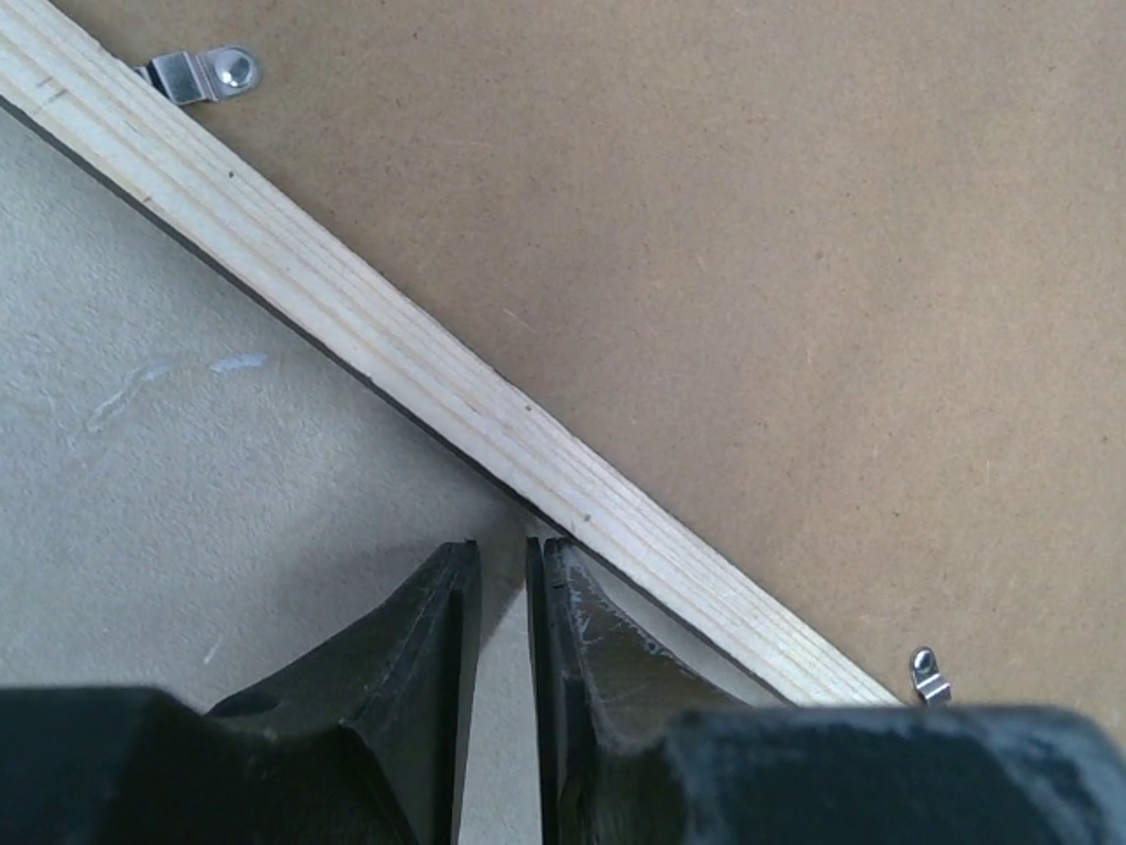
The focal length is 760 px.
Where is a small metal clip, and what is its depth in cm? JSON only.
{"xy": [212, 74], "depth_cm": 12.2}
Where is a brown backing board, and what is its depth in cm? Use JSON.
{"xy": [855, 245], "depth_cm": 16.7}
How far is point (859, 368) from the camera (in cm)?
17.0
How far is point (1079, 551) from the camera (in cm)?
20.1
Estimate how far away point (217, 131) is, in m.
0.123
